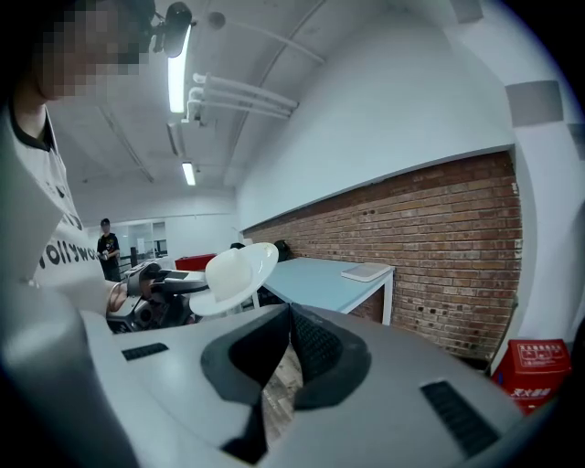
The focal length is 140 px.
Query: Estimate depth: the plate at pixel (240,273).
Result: 17.0 centimeters.
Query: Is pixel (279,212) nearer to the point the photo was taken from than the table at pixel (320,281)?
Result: No.
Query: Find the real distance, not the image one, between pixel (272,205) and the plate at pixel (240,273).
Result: 221.8 centimeters.
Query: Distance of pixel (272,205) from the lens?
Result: 229.6 centimeters.
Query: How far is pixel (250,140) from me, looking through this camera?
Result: 252.1 centimeters.
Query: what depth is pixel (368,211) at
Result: 109.8 centimeters.
